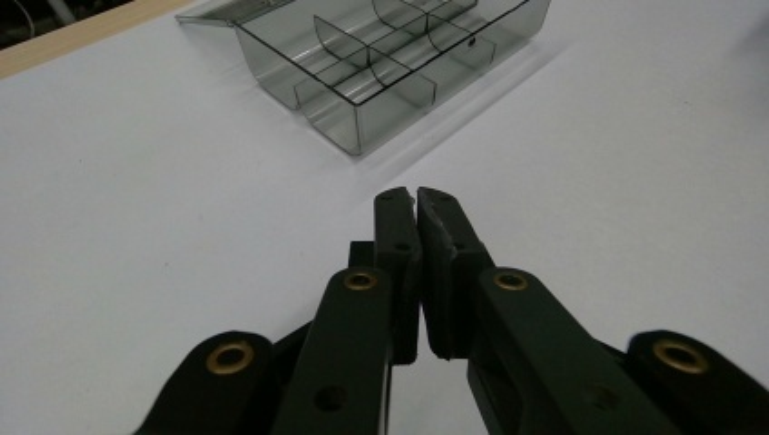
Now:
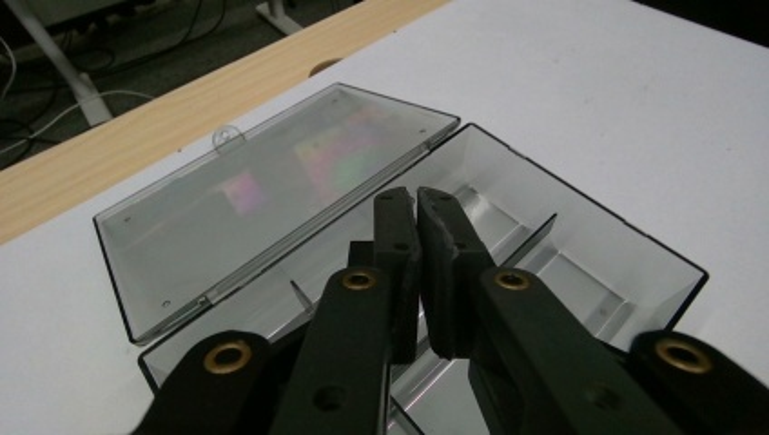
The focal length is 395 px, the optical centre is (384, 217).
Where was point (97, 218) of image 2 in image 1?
[177, 17]
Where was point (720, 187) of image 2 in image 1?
out of view
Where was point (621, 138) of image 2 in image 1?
out of view
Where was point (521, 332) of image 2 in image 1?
on the gripper
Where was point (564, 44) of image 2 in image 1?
out of view
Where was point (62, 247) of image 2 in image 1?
[156, 34]
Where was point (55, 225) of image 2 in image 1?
[148, 25]
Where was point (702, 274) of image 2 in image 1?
out of view
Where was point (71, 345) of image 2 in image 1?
[174, 71]
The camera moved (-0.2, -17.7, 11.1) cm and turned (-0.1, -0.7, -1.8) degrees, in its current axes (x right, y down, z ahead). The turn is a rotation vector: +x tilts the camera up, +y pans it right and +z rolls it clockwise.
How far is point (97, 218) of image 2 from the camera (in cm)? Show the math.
Match in image 1: (177, 17)
Lens distortion: small
Corrected for the turn = (177, 17) rotated by (0.1, 0.7, 1.8) degrees = (189, 11)
Parallax in y = 11 - 218 = -207 px
Pixels from centre = 11 - 217 = -206 px
Depth = (focal length * move down - pixels from centre * move ahead) / parallax = (395 * (-17.7) - (-206) * 11.1) / (-207) = (-6991.5 - (-2286.6)) / (-207) = -4704.9 / (-207) = 22.7 cm
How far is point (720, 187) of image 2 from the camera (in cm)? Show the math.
Match in image 1: out of view, so can't triangulate
Estimated depth ~ 23.2 cm
